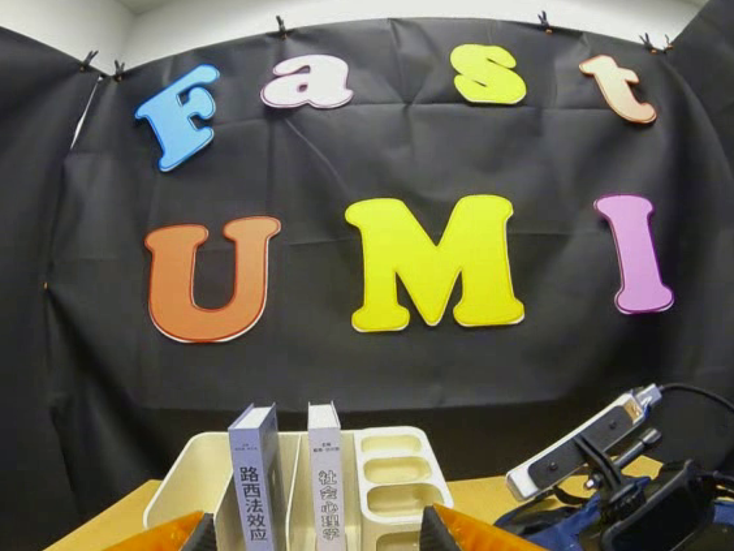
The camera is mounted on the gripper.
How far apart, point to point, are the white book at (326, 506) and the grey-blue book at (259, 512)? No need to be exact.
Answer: 7 cm
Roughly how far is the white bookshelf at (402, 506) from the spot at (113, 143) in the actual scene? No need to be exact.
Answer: 110 cm
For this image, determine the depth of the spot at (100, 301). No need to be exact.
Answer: 76 cm
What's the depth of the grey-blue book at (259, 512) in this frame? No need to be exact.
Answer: 35 cm
